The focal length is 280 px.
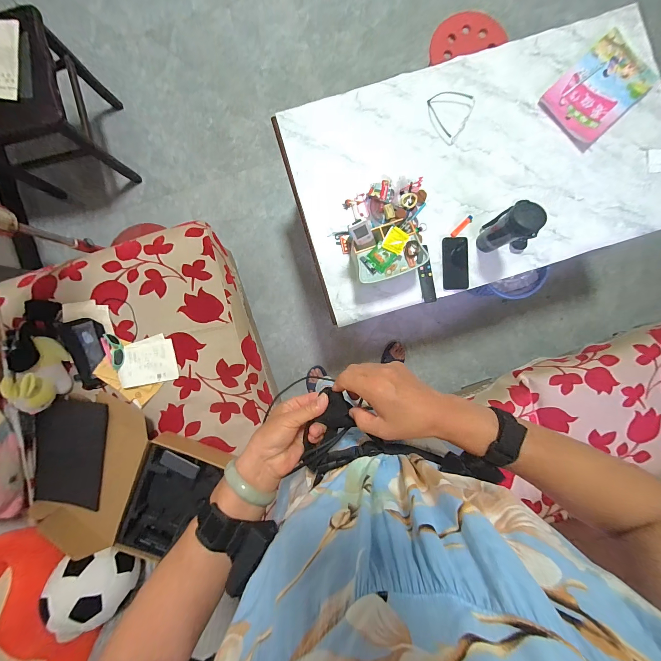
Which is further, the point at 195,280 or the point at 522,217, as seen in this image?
the point at 195,280

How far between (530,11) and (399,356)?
188.0 centimetres

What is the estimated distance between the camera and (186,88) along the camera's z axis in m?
1.398

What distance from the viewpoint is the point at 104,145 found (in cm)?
138.3

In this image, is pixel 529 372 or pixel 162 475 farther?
pixel 529 372

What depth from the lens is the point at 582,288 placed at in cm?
144.0

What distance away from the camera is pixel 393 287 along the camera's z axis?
2.919 feet

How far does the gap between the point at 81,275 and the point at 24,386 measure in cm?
38.0

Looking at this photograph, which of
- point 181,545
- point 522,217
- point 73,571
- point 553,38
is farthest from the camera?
point 553,38

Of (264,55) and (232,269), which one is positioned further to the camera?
(264,55)

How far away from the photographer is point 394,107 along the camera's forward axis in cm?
88.8

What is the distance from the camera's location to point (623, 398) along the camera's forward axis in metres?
1.031

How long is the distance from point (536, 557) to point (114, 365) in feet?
3.679

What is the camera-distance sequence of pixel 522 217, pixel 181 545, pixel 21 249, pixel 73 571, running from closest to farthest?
pixel 181 545 → pixel 522 217 → pixel 73 571 → pixel 21 249

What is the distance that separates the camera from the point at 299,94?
4.494 feet

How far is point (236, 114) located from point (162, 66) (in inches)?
17.28

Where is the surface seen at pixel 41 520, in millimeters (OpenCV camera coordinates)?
(-915, 601, 898)

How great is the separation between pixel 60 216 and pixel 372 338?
1668 millimetres

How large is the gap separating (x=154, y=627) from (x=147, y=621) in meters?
0.013

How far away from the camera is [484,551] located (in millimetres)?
198

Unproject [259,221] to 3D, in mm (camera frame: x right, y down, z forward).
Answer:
(-349, -540, 1399)

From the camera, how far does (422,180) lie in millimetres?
881

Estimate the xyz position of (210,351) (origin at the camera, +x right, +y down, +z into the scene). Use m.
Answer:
(-0.411, 0.071, 0.969)
